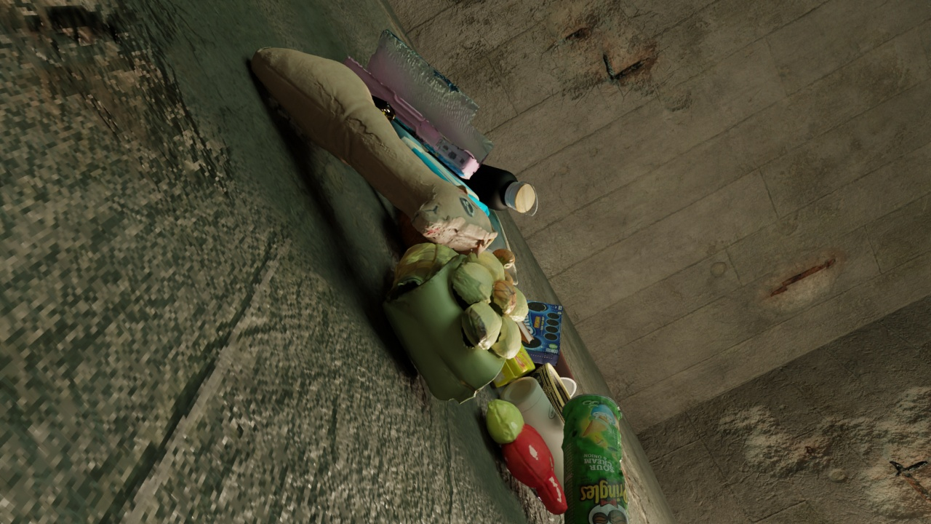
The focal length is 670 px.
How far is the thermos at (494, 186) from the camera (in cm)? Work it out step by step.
Edges: (473, 174), (536, 211)
True span across the line of sight ≈ 11.2 cm
Span in pixels = √((536 - 473)² + (211 - 174)²) = 73 px
Distance from the camera = focal length × true span / span in pixels = 670 × 11.2 / 73 = 102.8 cm
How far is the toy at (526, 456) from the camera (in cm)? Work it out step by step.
Edges: (496, 399), (557, 514)
True span across the line of sight ≈ 13.4 cm
Span in pixels = √((557 - 496)² + (514 - 399)²) = 130 px
Distance from the camera = focal length × true span / span in pixels = 670 × 13.4 / 130 = 69.1 cm
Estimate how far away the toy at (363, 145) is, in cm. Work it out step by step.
Edges: (276, 48), (467, 251)
True span across the line of sight ≈ 24.6 cm
Span in pixels = √((467 - 276)² + (251 - 48)²) = 279 px
Distance from the camera = focal length × true span / span in pixels = 670 × 24.6 / 279 = 59.1 cm
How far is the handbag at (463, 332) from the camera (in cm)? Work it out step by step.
Edges: (440, 244), (441, 400)
True span across the line of sight ≈ 14.0 cm
Span in pixels = √((441 - 440)² + (400 - 244)²) = 156 px
Distance from the camera = focal length × true span / span in pixels = 670 × 14.0 / 156 = 60.1 cm
